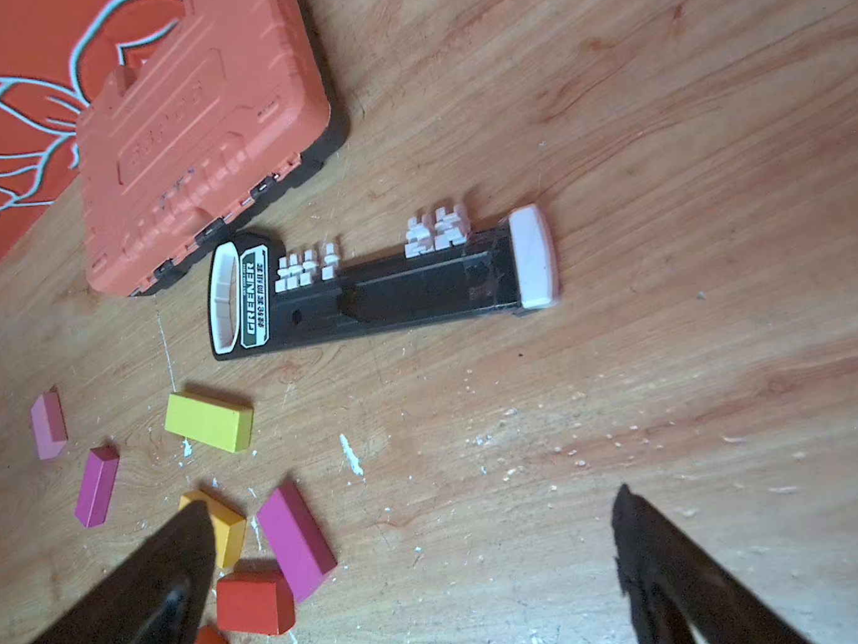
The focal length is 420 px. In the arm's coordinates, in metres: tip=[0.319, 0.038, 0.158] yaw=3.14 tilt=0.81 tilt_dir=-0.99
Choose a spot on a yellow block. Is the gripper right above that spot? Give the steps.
Yellow block: pixel (199, 419)
Going straight down, the gripper lands at: (556, 435)
Gap right in the picture ≈ -0.276 m
Gap up in the picture ≈ -0.008 m, after correcting for the viewing angle (in raw pixels, the point is above the landing spot)
Picture right, in the arm's axes = (cos(yaw), sin(yaw)) = (cos(3.14), sin(3.14)) = (-1.000, 0.002)
Picture up, in the arm's axes = (-sin(yaw), cos(yaw)) = (-0.002, -1.000)
Move = gap right × picture right + gap up × picture up = -0.276 × (-1.000, 0.002) + (-0.008) × (-0.002, -1.000) = (0.276, 0.007) m
Goal = tip + move = (0.319, 0.038) + (0.276, 0.007) = (0.595, 0.045) m
Length of the move = √(0.276² + 0.007²) = 0.276 m
Lined up (within 0.02 m)? 0.276 ≥ 0.02, so no
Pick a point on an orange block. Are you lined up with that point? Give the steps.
Orange block: pixel (254, 596)
Going straight down, the gripper lands at: (556, 435)
Gap right in the picture ≈ -0.201 m
Gap up in the picture ≈ -0.110 m
Picture right, in the arm's axes = (cos(yaw), sin(yaw)) = (cos(3.14), sin(3.14)) = (-1.000, 0.002)
Picture up, in the arm's axes = (-sin(yaw), cos(yaw)) = (-0.002, -1.000)
Move = gap right × picture right + gap up × picture up = -0.201 × (-1.000, 0.002) + (-0.110) × (-0.002, -1.000) = (0.201, 0.110) m
Goal = tip + move = (0.319, 0.038) + (0.201, 0.110) = (0.520, 0.148) m
Length of the move = √(0.201² + 0.110²) = 0.229 m
Lined up (within 0.02 m)? 0.229 ≥ 0.02, so no
